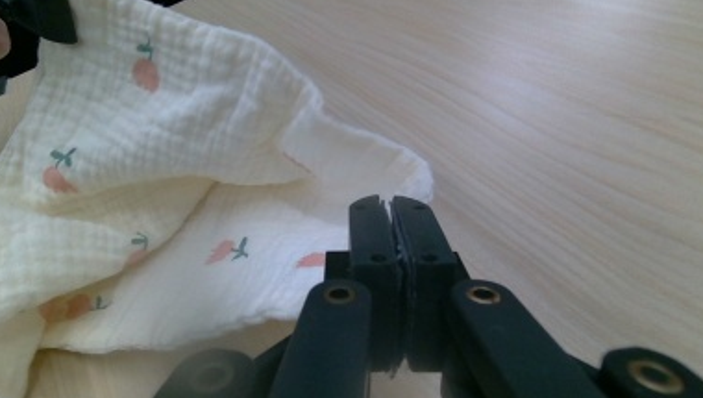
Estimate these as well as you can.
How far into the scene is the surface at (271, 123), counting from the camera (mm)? 188
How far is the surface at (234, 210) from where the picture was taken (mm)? 230
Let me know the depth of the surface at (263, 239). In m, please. 0.213
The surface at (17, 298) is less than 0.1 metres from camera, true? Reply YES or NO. NO
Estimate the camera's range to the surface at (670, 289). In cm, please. 16.2
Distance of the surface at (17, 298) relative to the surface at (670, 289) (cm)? 28.3
